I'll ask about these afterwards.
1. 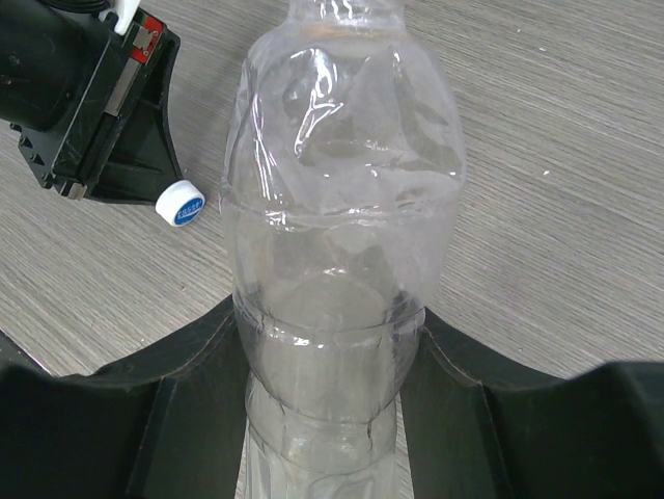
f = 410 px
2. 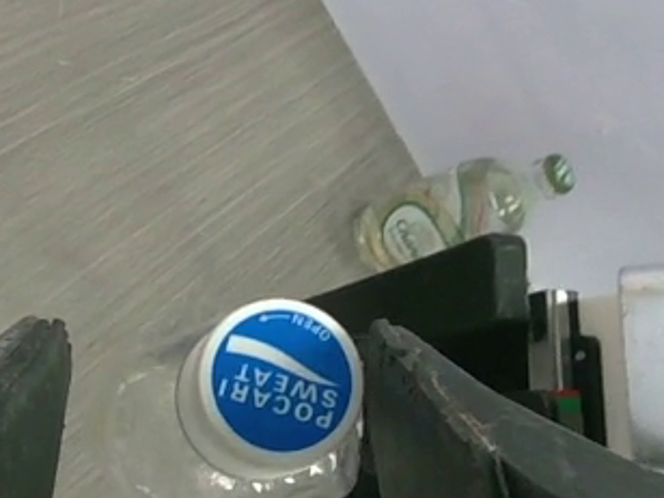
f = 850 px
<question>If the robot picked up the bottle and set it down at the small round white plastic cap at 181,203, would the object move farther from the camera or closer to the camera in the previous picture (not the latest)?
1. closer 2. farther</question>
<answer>2</answer>
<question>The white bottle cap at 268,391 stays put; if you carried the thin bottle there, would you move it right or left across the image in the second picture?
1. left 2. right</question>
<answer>1</answer>
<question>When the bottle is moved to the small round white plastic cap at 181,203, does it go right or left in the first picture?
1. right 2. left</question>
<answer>2</answer>
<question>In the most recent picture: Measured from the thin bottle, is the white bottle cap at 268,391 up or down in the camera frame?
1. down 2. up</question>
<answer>1</answer>
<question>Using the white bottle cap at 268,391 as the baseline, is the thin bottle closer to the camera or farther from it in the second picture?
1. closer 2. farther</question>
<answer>2</answer>
